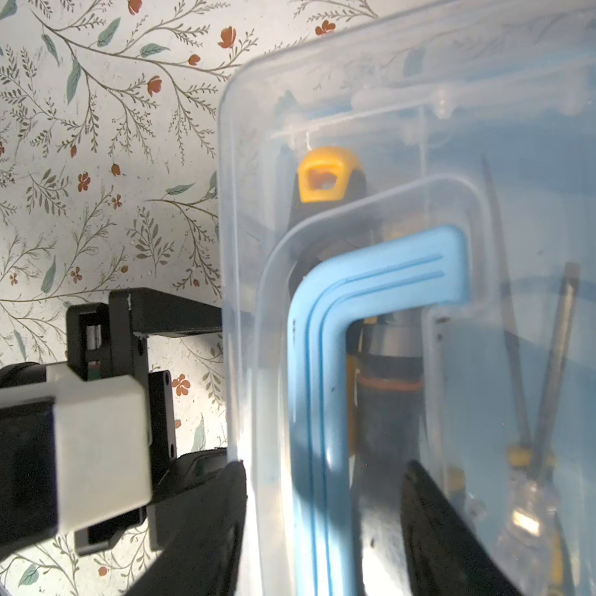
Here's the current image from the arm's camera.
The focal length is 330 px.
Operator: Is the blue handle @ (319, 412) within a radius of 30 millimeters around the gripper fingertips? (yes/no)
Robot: Yes
